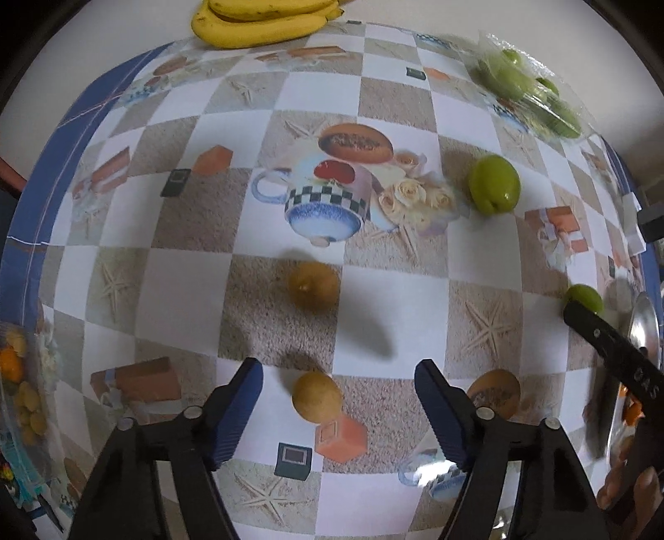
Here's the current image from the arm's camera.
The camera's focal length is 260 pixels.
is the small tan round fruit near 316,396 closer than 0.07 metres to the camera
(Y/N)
N
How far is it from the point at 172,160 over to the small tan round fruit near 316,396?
0.197 metres
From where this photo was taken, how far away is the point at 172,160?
0.150 metres
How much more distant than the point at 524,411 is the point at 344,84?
0.033 metres
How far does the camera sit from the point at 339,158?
0.157 metres
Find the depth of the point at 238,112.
0.159 metres
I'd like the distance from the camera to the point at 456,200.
0.158 metres
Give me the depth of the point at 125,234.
0.140 metres
